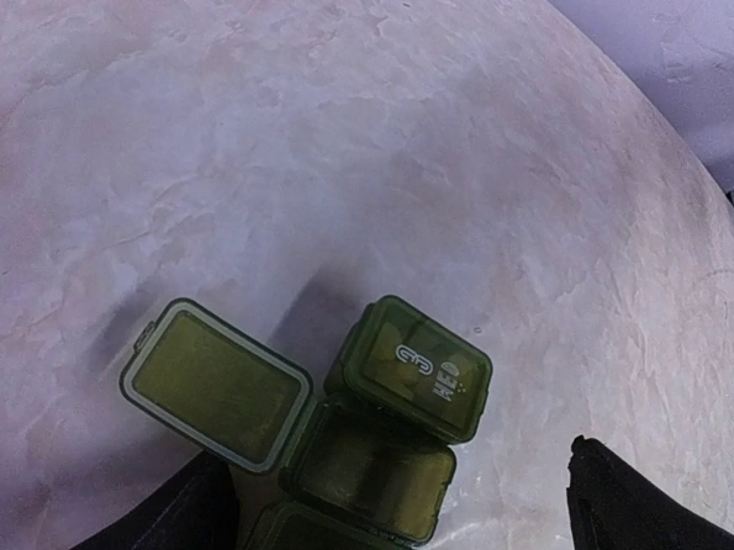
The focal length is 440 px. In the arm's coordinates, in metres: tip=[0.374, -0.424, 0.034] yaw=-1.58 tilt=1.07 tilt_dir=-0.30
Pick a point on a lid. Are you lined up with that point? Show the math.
Lid: pixel (195, 374)
Spot straight below the gripper: (392, 471)
Error right in the image ≈ -0.049 m
Error up in the image ≈ 0.019 m
Image right, in the arm's axes = (cos(yaw), sin(yaw)) = (cos(-1.58), sin(-1.58)) = (-0.009, -1.000)
Image up, in the arm's axes = (-sin(yaw), cos(yaw)) = (1.000, -0.009)
Move = error right × image right + error up × image up = -0.049 × (-0.009, -1.000) + 0.019 × (1.000, -0.009) = (0.019, 0.049) m
Target = tip + move = (0.374, -0.424) + (0.019, 0.049) = (0.393, -0.375) m
Distance to move = √(0.019² + 0.049²) = 0.053 m
Lined up (within 0.02 m)? 0.053 ≥ 0.02, so no
